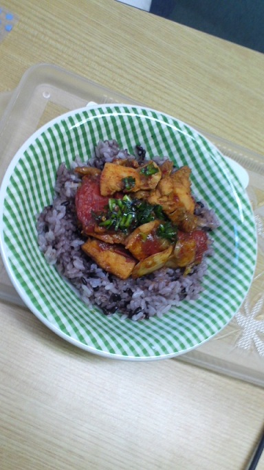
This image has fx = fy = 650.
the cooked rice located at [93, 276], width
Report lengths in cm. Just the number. 13.1
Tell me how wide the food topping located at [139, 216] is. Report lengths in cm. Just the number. 10.1
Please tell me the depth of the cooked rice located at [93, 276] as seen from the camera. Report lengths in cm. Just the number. 52.7
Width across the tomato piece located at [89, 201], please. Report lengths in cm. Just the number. 2.6
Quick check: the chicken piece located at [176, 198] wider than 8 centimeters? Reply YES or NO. NO.
